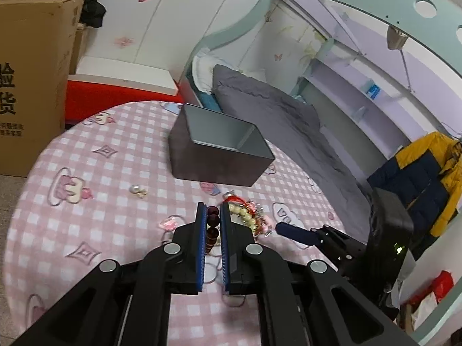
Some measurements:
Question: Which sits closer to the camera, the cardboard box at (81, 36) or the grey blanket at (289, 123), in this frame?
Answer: The cardboard box

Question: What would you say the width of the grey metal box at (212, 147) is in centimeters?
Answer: 16.0cm

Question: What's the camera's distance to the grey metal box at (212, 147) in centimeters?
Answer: 25.8cm

